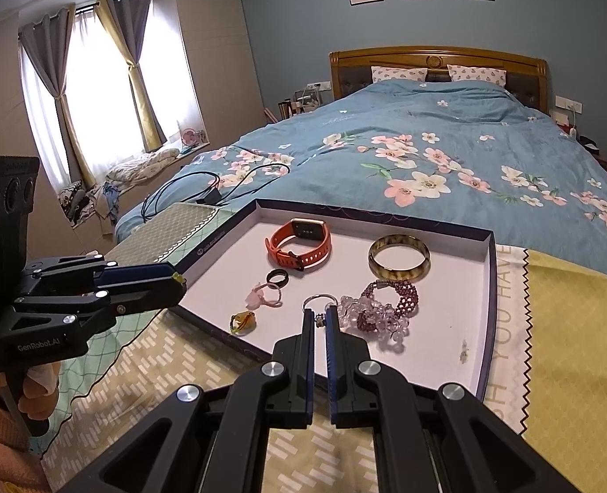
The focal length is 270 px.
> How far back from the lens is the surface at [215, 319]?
Its depth is about 24.6 cm.
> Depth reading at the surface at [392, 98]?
That's 145.3 cm.
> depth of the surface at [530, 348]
I'd say 14.5 cm.
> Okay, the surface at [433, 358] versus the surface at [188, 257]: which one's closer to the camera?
It's the surface at [433, 358].
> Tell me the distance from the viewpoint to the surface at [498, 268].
Depth: 21.9 cm.
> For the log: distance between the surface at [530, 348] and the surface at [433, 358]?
The distance is about 8.6 cm.
